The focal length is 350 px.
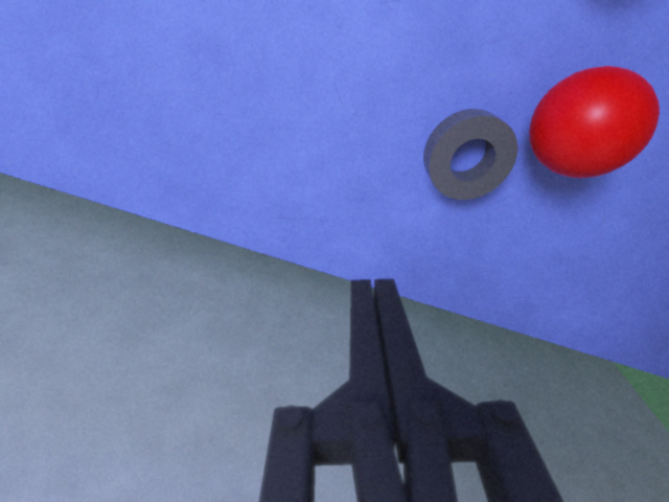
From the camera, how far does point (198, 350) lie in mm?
621

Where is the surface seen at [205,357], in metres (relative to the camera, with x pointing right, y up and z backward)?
(-0.227, -0.187, -0.617)

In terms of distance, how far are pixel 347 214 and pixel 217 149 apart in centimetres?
11.4

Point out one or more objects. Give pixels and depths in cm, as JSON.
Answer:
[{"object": "ball", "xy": [594, 121], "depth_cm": 19.7}]

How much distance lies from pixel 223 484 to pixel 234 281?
401mm

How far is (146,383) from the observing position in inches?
21.42

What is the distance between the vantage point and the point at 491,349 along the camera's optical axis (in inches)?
38.49

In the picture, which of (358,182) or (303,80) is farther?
(358,182)

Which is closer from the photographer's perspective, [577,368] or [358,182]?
[358,182]

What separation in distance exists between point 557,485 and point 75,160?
0.950 m

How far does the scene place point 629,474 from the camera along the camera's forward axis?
814 mm

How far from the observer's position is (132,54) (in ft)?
0.737

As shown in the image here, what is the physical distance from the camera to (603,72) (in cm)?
20.1

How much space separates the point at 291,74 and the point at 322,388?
0.571 metres

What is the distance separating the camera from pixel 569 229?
0.312m

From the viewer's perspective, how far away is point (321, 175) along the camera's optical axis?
0.905 ft

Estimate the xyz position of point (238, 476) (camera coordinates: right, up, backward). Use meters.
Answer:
(-0.135, -0.319, -0.496)

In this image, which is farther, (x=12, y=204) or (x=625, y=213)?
(x=12, y=204)
